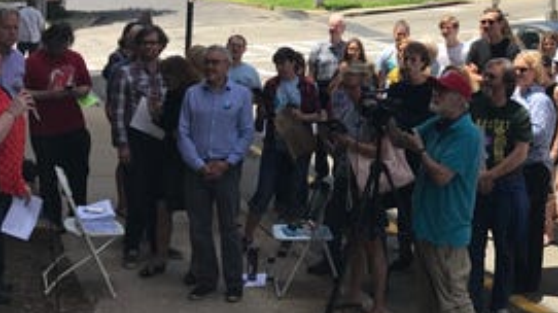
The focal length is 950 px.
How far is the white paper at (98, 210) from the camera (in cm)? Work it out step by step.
Edges: (76, 212), (114, 208)
Actual span ~ 28.9 cm
Apparent span = sqrt((114 - 76)**2 + (212 - 208)**2) = 38 px
Depth = focal length * actual span / apparent span = 950 * 28.9 / 38 = 722.5 cm
